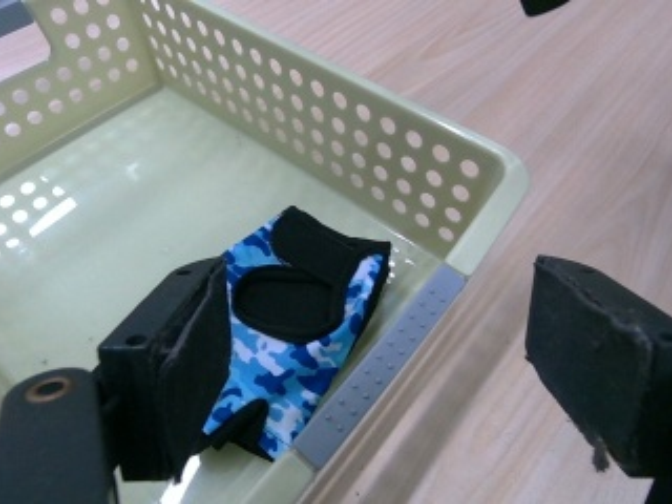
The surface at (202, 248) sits 0.26 meters from the camera.
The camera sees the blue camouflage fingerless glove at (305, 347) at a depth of 0.20 meters.
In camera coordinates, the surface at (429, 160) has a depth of 0.22 meters.
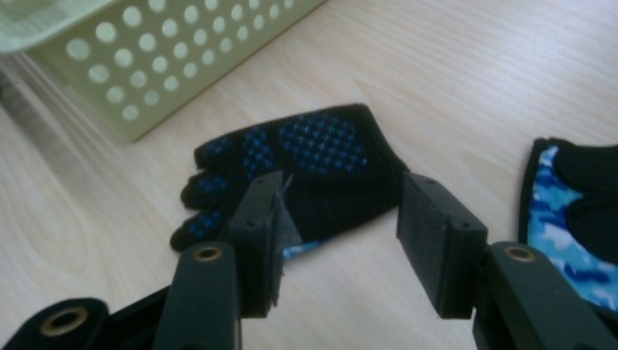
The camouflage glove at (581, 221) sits 0.16 meters from the camera.
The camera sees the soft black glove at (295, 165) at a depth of 0.18 meters.
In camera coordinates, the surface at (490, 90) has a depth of 0.21 meters.
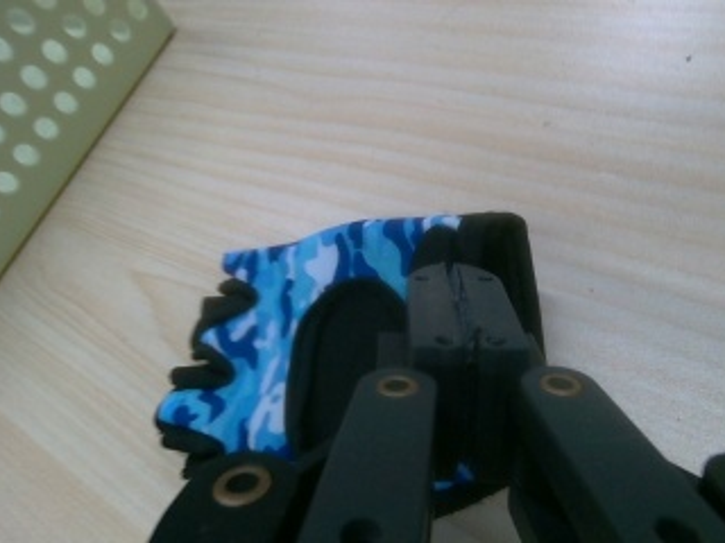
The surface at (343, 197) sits 0.19 meters from the camera.
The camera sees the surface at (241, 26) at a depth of 0.26 meters.
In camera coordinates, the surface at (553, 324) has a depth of 0.14 meters.
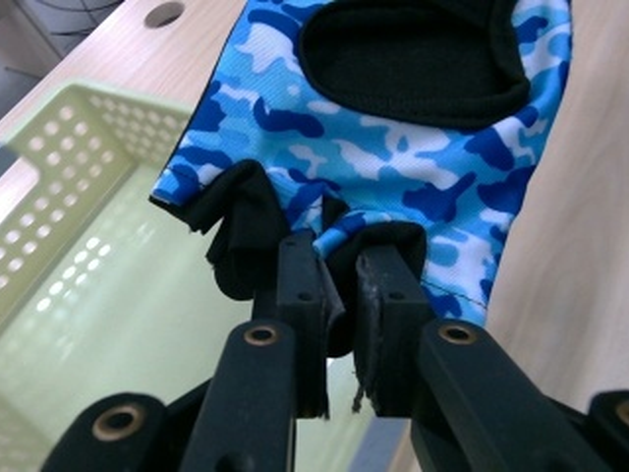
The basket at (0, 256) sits 0.29 meters from the camera.
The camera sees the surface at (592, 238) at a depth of 0.24 meters.
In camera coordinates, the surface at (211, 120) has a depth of 0.10 meters.
